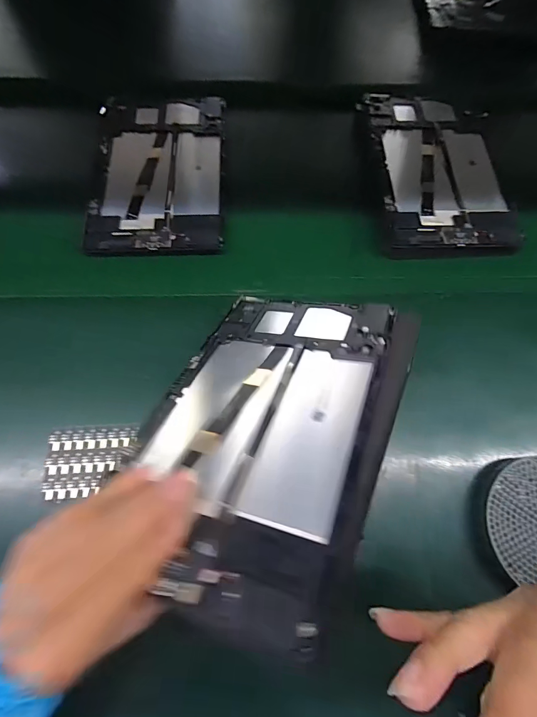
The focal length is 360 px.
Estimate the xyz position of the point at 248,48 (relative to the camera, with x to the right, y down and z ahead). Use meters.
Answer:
(-0.063, -0.963, 1.102)

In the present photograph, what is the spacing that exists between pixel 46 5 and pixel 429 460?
1.02 meters

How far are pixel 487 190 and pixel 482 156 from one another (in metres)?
0.05

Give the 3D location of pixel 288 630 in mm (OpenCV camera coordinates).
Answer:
(9, 119, 156)

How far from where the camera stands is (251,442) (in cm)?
22.6

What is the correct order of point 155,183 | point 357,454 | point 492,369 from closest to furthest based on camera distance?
point 357,454 → point 492,369 → point 155,183

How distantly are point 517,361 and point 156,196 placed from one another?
0.42 meters

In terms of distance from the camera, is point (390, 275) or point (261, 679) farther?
point (390, 275)

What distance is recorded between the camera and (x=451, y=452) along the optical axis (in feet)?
1.07

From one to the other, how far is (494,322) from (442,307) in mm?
56

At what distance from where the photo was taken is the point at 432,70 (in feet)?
1.87

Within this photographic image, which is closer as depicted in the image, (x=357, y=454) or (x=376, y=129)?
(x=357, y=454)

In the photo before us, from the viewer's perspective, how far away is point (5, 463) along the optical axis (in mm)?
444

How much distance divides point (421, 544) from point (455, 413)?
0.12 metres

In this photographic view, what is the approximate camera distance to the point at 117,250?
38.0 cm

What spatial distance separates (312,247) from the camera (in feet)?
1.34

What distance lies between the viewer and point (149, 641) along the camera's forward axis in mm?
284

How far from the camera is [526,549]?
29.9 centimetres

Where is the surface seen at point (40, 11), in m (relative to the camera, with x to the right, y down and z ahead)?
(-0.439, -0.669, 0.687)

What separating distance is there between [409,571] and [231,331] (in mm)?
249

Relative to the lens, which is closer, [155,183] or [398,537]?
[398,537]

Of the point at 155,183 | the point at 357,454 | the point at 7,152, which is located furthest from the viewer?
the point at 7,152

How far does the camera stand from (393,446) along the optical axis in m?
0.33
